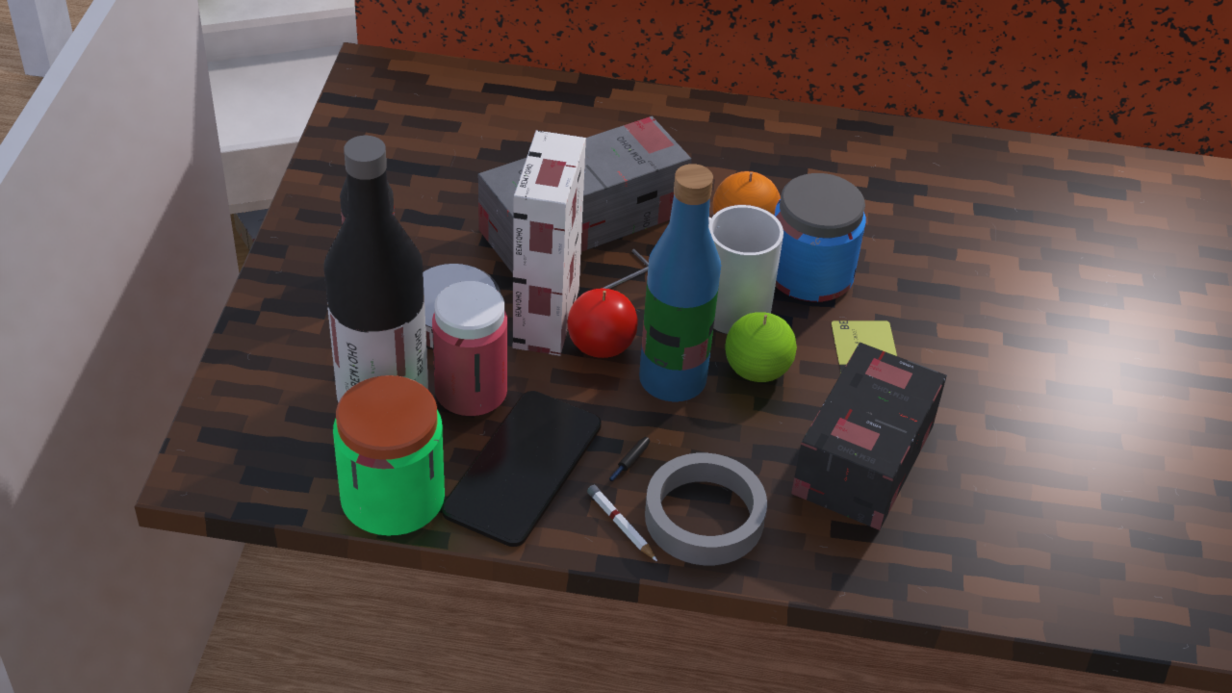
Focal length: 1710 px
The image puts the bottle near (x=373, y=280) at a depth of 1.29m.
Depth-wise, of the point at (x=413, y=579) and the point at (x=429, y=465), the nearer is the point at (x=429, y=465).
The box near (x=547, y=241) lies at roughly 1.42m from the camera.
Looking at the point at (x=702, y=336) and the point at (x=439, y=156), the one further back is the point at (x=439, y=156).
The camera sees the point at (x=1145, y=320) at a depth of 1.59m.
As far as I can tell, the jar near (x=389, y=455) is 1.30m from the camera.
From the point at (x=1145, y=320) to the bottle near (x=373, y=280) it is 0.74m.
The z-distance from the camera to the point at (x=448, y=307) is 1.40m.
